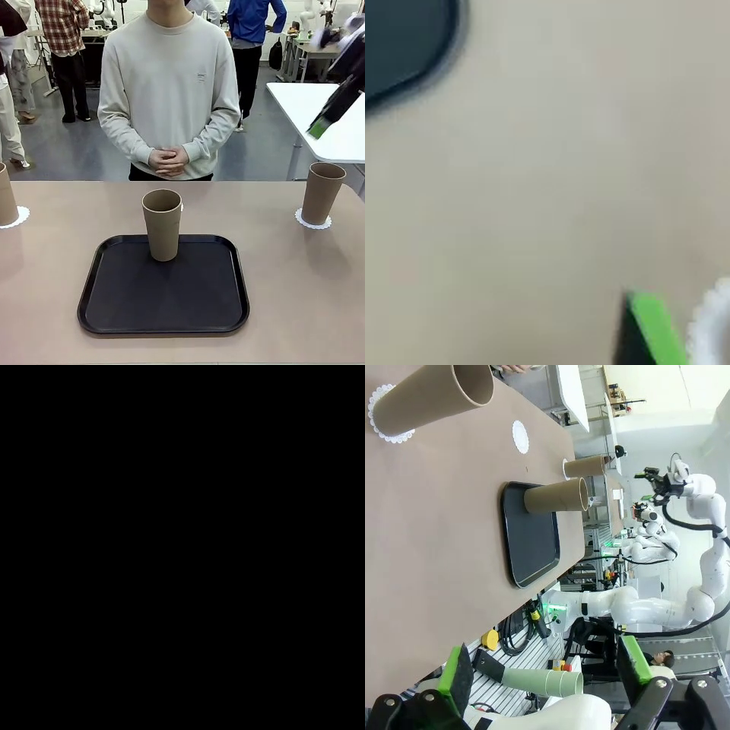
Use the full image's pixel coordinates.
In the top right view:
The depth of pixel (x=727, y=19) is 42.8 cm.
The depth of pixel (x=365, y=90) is 43.2 cm.
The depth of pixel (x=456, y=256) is 43.5 cm.
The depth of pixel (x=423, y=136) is 43.5 cm.
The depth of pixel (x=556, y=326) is 43.3 cm.
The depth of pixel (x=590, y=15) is 43.1 cm.
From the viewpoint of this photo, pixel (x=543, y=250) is 43.3 cm away.
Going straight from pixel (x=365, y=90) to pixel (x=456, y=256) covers 12.6 cm.
